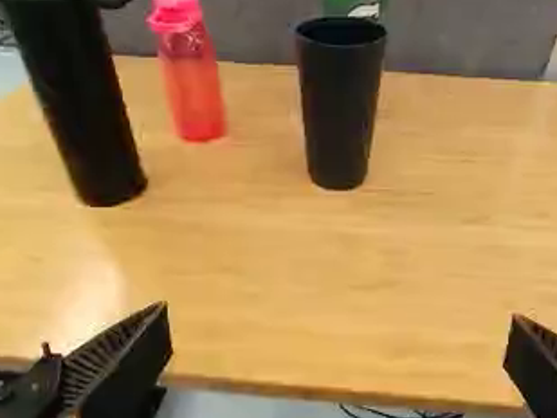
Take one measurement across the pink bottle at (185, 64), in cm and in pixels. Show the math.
Real span ≈ 6.4 cm
Edge pixels: (162, 70), (214, 57)
Span in the image = √((214 − 162)² + (70 − 57)²) = 54 px
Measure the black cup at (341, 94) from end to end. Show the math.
Real span ≈ 17.8 cm
Edge pixels: (341, 17), (341, 188)
Span in the image = 188 − 17 = 171 px
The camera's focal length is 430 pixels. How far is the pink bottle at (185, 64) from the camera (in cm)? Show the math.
Depth = focal length × real span ÷ span in the image = 430 × 6.4 ÷ 54 = 51.0 cm
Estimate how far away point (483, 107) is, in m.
0.670
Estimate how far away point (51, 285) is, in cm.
37.7
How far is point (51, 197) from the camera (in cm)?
46.8
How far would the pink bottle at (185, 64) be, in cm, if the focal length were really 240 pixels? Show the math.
Depth = focal length × real span ÷ span in the image = 240 × 6.4 ÷ 54 = 28.4 cm
